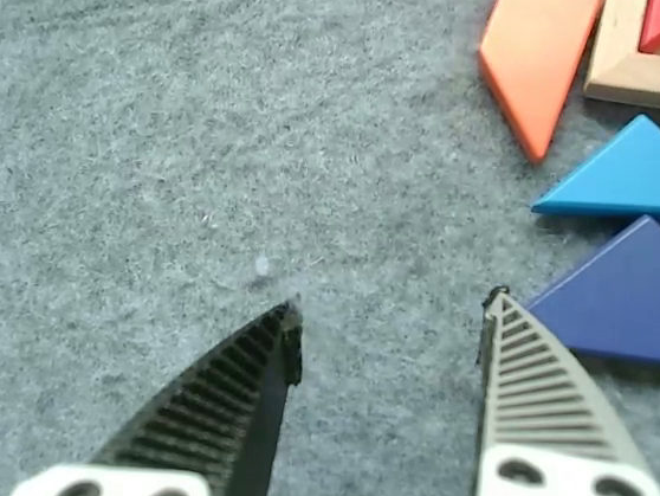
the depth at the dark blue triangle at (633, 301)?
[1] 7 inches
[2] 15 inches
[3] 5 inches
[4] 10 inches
3

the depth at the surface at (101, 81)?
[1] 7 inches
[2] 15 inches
1

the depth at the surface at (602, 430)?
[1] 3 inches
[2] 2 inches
1

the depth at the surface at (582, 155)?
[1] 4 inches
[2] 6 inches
2

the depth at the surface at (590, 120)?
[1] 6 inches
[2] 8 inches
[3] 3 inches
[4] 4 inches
1

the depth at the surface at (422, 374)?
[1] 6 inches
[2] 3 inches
1

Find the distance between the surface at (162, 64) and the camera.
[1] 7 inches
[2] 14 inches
1

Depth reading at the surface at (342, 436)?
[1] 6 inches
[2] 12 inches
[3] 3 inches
1

